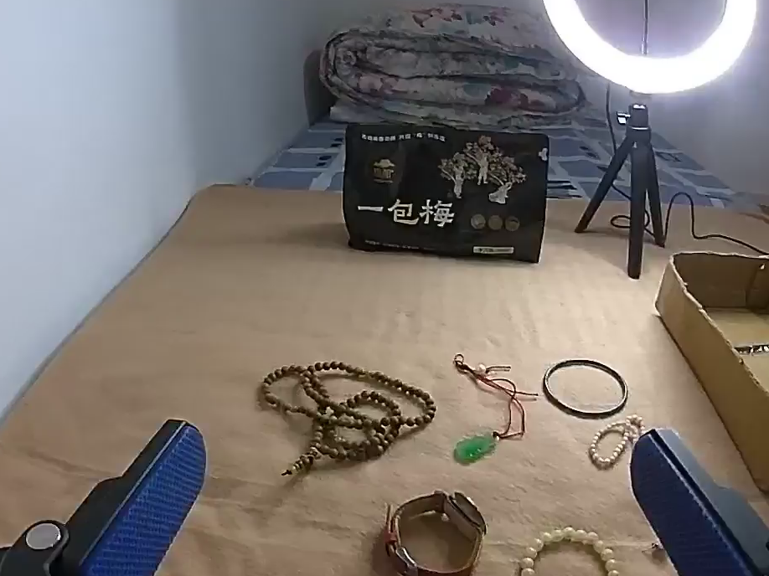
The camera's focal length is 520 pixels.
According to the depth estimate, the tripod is 56.7 cm from the camera.
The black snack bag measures 14.6 cm across.
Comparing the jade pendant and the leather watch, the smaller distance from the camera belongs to the leather watch.
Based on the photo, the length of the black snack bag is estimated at 23.3 cm.
